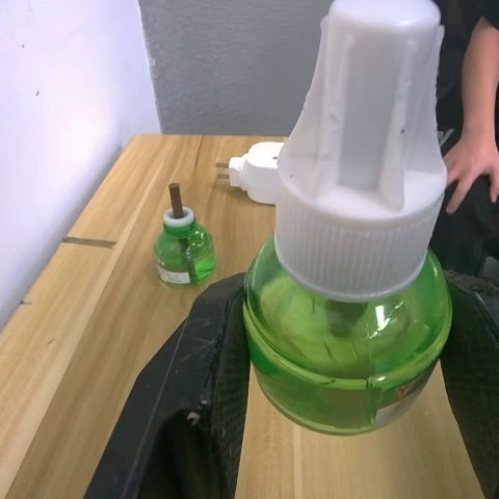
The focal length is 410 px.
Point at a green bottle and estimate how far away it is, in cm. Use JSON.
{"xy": [347, 306], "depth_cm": 6.6}
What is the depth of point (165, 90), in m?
0.626
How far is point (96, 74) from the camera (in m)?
0.429
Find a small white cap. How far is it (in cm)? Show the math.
Location: (362, 168)
Edge pixels: (284, 147), (439, 152)
Apparent size = √((439 − 284)² + (152 − 147)²) = 155 px
Real size ≈ 2.3 cm
Distance from the camera = focal length × real size / apparent size = 410 × 2.3 / 155 = 6.1 cm
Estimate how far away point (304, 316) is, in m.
0.069
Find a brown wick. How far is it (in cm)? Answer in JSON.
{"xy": [175, 191], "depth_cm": 27.1}
